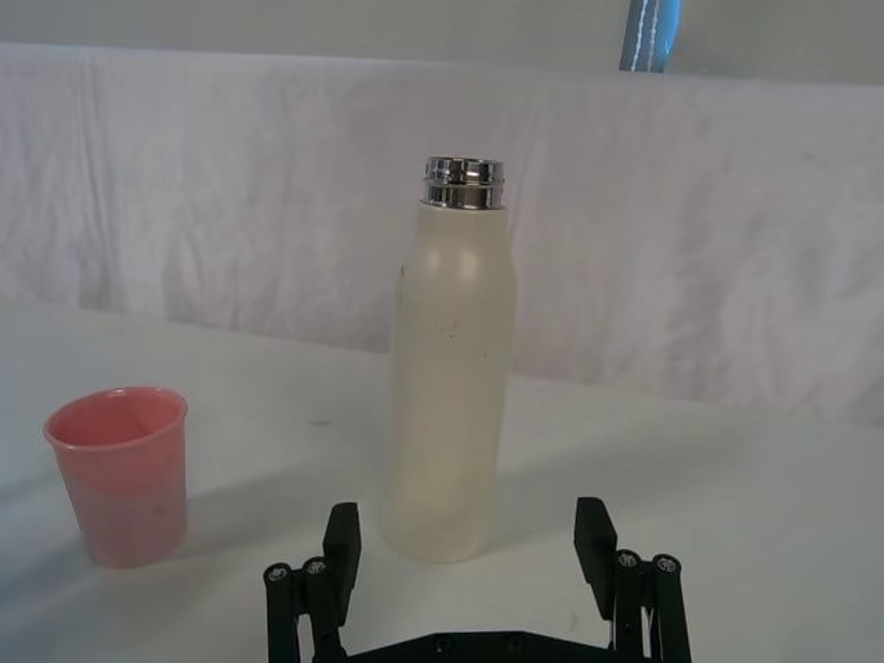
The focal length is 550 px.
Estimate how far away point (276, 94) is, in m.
0.605
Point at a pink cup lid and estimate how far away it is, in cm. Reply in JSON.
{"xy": [119, 474], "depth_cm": 27.3}
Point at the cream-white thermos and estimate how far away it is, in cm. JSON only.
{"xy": [455, 388], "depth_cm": 27.9}
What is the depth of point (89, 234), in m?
0.718
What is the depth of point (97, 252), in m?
0.724
